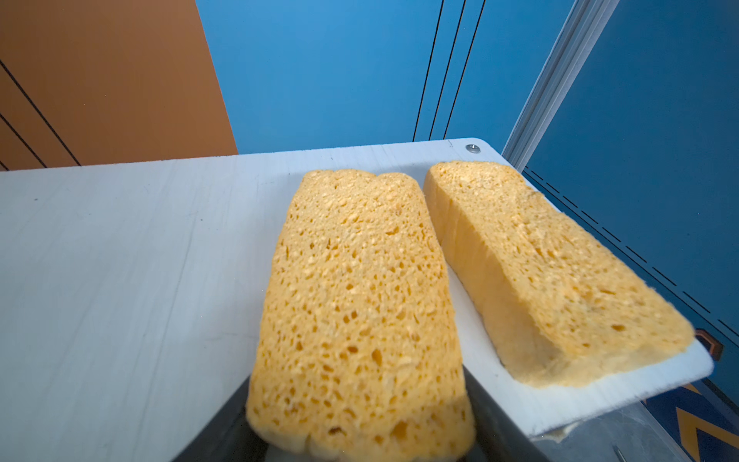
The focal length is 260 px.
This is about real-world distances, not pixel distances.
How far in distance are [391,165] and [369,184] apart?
82mm

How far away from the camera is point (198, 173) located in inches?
7.32

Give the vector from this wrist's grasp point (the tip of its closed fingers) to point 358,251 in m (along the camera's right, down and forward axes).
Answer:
(0.000, -0.042, 0.006)

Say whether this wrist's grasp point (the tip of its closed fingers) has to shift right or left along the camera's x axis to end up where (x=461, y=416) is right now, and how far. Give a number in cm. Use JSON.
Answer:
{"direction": "right", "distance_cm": 2.7}

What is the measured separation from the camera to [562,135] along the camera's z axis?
51.8 cm

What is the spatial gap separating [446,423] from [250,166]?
0.190 meters

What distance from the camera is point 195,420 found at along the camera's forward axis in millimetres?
92

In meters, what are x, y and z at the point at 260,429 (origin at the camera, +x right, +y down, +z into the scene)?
(-0.024, 0.046, 0.063)

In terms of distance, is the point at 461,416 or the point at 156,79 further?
the point at 156,79

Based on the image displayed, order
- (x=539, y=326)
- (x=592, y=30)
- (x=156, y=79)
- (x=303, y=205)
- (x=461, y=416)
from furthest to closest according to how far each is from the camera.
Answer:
(x=592, y=30) → (x=156, y=79) → (x=303, y=205) → (x=539, y=326) → (x=461, y=416)

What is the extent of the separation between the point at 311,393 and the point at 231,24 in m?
0.393

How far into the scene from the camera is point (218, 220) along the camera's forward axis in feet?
0.516

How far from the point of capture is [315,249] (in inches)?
3.95

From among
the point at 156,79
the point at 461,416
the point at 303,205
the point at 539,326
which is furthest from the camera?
the point at 156,79

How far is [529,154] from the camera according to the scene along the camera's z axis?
588 millimetres

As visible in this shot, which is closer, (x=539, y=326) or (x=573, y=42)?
(x=539, y=326)

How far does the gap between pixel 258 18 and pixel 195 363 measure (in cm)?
36.6

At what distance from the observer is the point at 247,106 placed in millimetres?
378

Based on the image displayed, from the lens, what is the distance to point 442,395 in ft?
0.227

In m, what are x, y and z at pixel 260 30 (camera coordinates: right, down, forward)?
(-0.126, -0.231, 0.327)

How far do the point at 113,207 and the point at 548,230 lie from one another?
243 mm

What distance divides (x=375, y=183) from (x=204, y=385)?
108 mm

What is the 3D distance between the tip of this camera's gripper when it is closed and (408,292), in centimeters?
3.5

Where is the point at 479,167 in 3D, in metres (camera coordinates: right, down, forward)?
(0.071, -0.033, 0.154)

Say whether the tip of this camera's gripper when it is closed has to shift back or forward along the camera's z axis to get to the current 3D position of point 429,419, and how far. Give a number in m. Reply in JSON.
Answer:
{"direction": "back", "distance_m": 0.028}

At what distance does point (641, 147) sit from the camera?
41.1 centimetres
